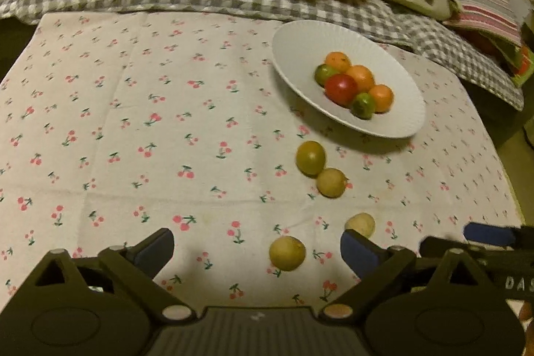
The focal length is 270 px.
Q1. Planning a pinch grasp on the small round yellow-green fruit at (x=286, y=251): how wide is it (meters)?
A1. The true width of the small round yellow-green fruit at (x=286, y=251) is 0.027 m.

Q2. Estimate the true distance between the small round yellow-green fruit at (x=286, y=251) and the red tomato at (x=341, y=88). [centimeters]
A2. The direct distance between the small round yellow-green fruit at (x=286, y=251) and the red tomato at (x=341, y=88) works out to 18.9 cm.

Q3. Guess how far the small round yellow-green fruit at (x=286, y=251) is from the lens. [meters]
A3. The distance from the camera to the small round yellow-green fruit at (x=286, y=251) is 0.190 m.

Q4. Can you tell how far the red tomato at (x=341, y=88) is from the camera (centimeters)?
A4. The red tomato at (x=341, y=88) lies at roughly 28.4 cm from the camera.

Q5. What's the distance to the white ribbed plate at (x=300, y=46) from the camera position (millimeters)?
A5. The z-distance from the camera to the white ribbed plate at (x=300, y=46) is 326 mm.

